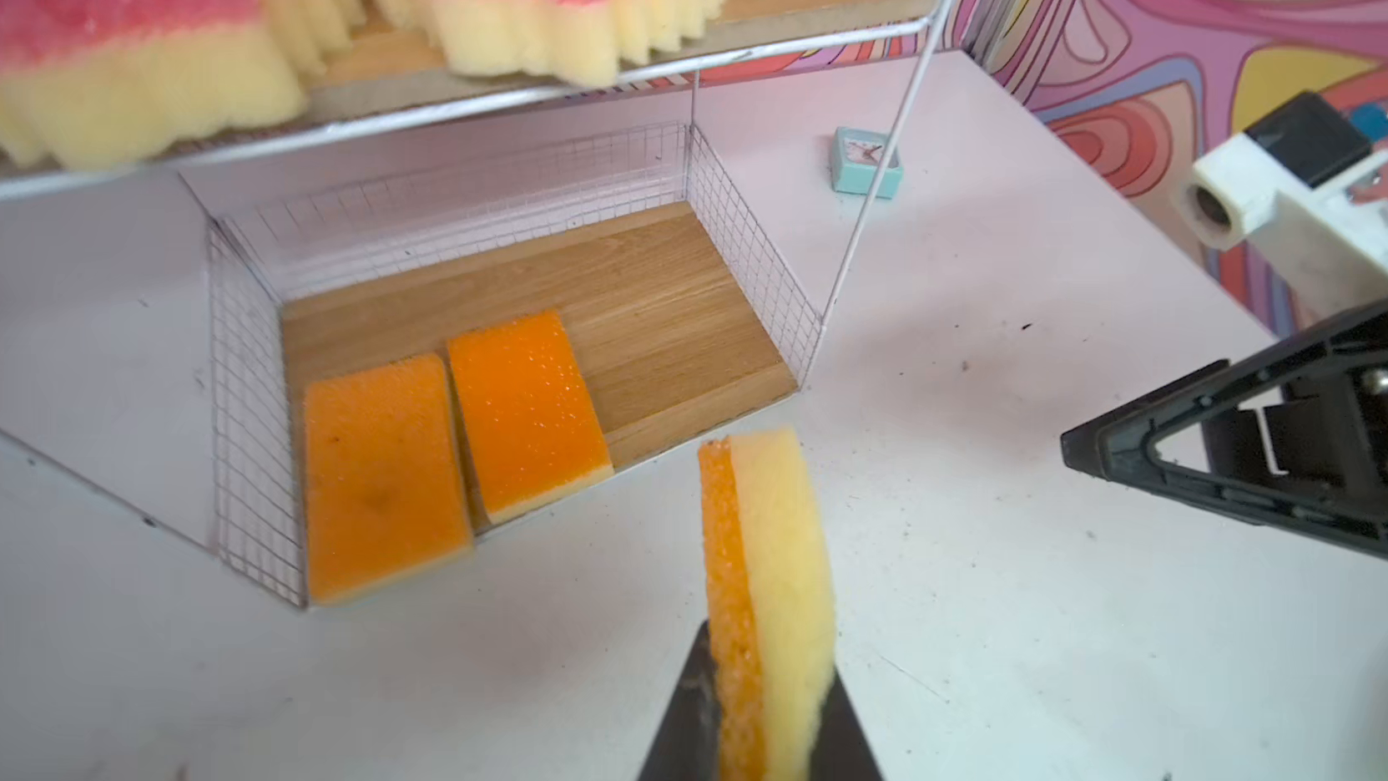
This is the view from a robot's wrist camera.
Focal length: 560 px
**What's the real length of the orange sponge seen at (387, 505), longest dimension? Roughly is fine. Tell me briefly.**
Taking its longest dimension, the orange sponge seen at (387, 505) measures about 12 centimetres.

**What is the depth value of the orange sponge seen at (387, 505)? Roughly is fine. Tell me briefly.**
The range from the camera to the orange sponge seen at (387, 505) is 29 centimetres.

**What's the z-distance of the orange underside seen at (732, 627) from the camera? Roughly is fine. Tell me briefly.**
Along the camera's viewing axis, the orange underside seen at (732, 627) is 9 centimetres out.

